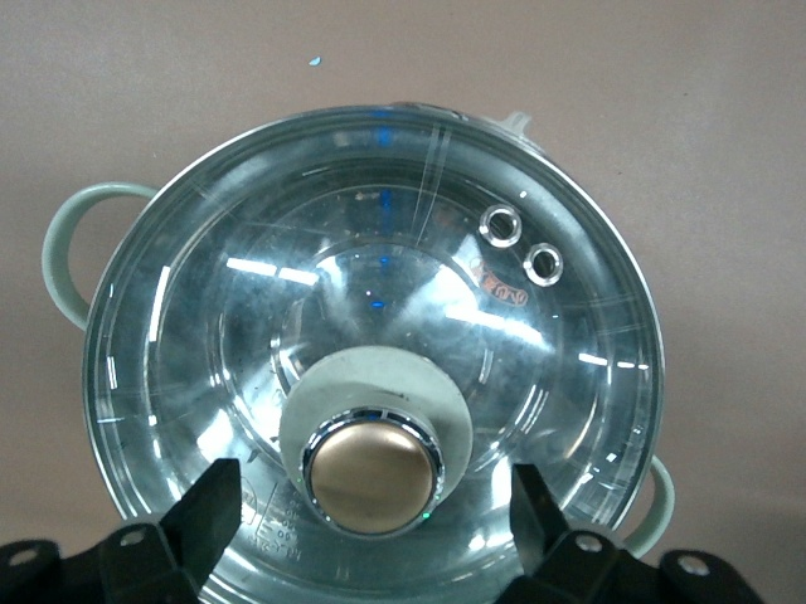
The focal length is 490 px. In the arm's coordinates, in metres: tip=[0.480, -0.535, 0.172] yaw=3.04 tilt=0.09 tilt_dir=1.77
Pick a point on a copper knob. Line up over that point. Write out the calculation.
Copper knob: at (373, 475)
Where the gripper would land: (376, 491)
Gap right in the picture ≈ -0.001 m
Gap up in the picture ≈ 0.015 m
Picture right, in the arm's axes = (cos(yaw), sin(yaw)) = (cos(3.04), sin(3.04)) = (-0.995, 0.101)
Picture up, in the arm's axes = (-sin(yaw), cos(yaw)) = (-0.101, -0.995)
Move = gap right · picture right + gap up · picture up = -0.001 · (-0.995, 0.101) + 0.015 · (-0.101, -0.995) = (-0.001, -0.015) m
Target = tip + move = (0.480, -0.535) + (-0.001, -0.015) = (0.479, -0.550) m
Distance to move = √((-0.001)² + (-0.015)²) = 0.015 m
Lined up before the move (within 0.02 m)? 0.015 < 0.02, so yes
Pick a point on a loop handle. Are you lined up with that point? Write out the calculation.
Loop handle: at (66, 237)
Where the gripper would land: (376, 491)
Gap right in the picture ≈ -0.129 m
Gap up in the picture ≈ 0.086 m
Picture right, in the arm's axes = (cos(yaw), sin(yaw)) = (cos(3.04), sin(3.04)) = (-0.995, 0.101)
Picture up, in the arm's axes = (-sin(yaw), cos(yaw)) = (-0.101, -0.995)
Move = gap right · picture right + gap up · picture up = -0.129 · (-0.995, 0.101) + 0.086 · (-0.101, -0.995) = (0.120, -0.099) m
Target = tip + move = (0.480, -0.535) + (0.120, -0.099) = (0.600, -0.634) m
Distance to move = √(0.120² + (-0.099)²) = 0.156 m
Lined up (within 0.02 m)? 0.156 ≥ 0.02, so no
